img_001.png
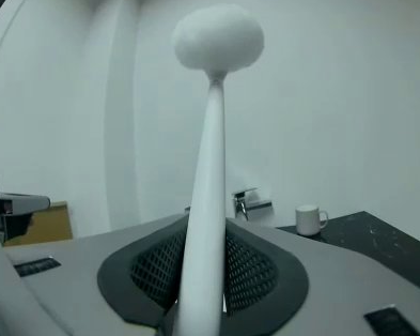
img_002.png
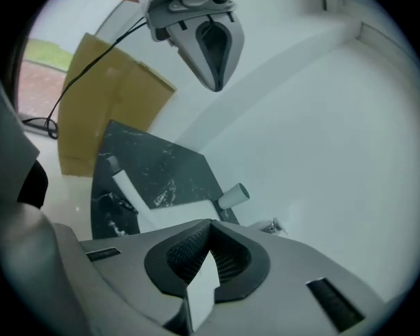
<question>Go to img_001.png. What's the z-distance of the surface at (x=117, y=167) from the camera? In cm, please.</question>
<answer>78.2 cm</answer>
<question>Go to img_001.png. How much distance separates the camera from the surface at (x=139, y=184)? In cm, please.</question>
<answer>87.5 cm</answer>
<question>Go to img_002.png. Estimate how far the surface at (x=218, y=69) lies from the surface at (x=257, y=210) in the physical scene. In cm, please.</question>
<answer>59.2 cm</answer>
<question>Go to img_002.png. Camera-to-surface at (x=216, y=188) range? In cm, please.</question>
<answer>58.7 cm</answer>
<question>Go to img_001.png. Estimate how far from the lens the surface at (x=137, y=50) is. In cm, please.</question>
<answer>81.3 cm</answer>
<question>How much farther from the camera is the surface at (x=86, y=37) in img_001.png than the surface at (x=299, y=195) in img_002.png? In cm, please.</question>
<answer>32.7 cm</answer>
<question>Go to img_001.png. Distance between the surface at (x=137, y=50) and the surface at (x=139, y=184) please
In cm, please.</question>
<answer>84.5 cm</answer>
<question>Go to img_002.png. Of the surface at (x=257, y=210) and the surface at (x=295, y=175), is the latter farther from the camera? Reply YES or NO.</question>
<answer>NO</answer>
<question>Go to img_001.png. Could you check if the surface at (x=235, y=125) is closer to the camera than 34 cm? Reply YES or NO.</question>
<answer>NO</answer>
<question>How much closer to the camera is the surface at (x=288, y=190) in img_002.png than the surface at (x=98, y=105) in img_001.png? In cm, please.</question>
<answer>26.2 cm</answer>
